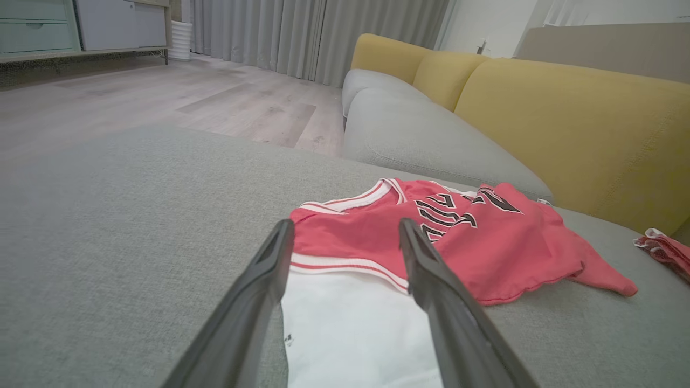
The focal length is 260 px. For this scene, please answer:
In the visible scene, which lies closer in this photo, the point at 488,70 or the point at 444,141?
the point at 444,141

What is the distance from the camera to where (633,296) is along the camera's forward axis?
0.921 ft

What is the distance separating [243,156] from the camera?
37.3 cm

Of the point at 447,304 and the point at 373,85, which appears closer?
the point at 447,304

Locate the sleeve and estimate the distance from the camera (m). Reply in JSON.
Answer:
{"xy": [350, 328], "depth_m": 0.177}

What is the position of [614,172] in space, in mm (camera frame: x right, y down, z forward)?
(664, -83, 618)

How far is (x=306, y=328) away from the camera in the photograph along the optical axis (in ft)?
0.570

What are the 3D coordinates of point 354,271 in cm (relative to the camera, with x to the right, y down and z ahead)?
(0.8, 5.4, 21.4)

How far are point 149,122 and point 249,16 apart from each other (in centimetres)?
264.4

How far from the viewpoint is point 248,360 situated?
0.203 feet

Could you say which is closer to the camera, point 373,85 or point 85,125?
point 85,125

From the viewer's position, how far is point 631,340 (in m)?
0.226

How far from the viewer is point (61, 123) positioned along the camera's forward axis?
1.070 m

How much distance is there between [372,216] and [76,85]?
7.134ft

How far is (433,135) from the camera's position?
762 millimetres

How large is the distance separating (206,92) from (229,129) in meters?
0.759

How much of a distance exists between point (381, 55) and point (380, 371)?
293.1cm

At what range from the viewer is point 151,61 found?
2398 mm
